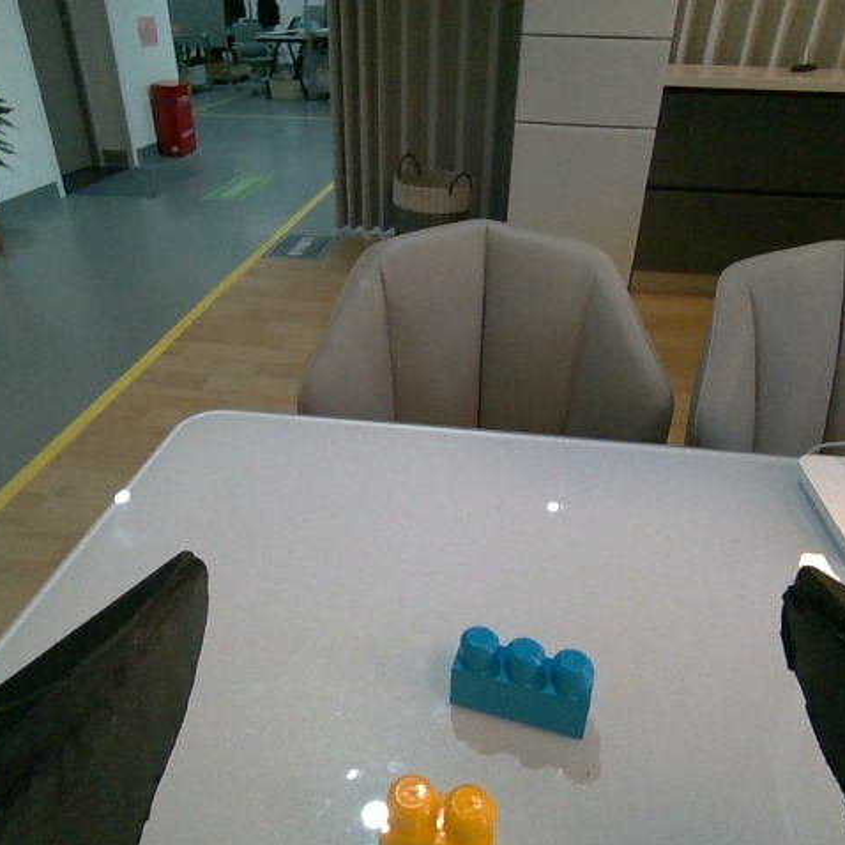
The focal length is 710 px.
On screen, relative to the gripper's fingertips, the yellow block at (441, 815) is lower.
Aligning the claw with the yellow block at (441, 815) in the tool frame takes 0.1 centimetres to the left and 30.1 centimetres down.
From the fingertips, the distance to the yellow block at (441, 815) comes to 33.6 centimetres.
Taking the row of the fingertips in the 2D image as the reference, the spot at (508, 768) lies below it.
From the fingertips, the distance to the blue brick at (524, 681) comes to 39.0 centimetres.
